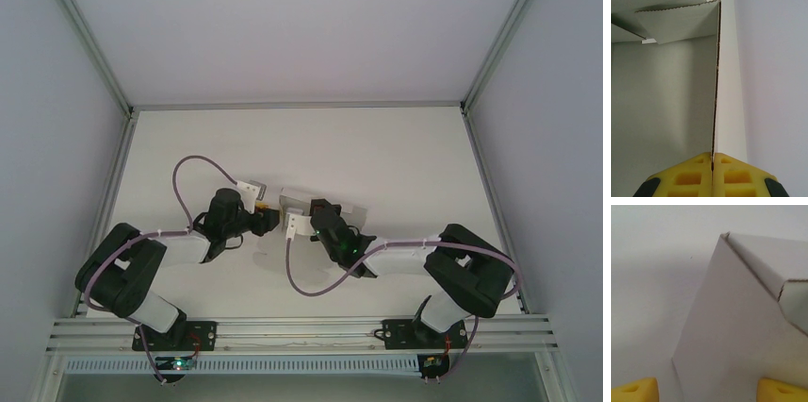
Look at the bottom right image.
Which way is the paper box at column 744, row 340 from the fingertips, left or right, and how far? 12 mm right
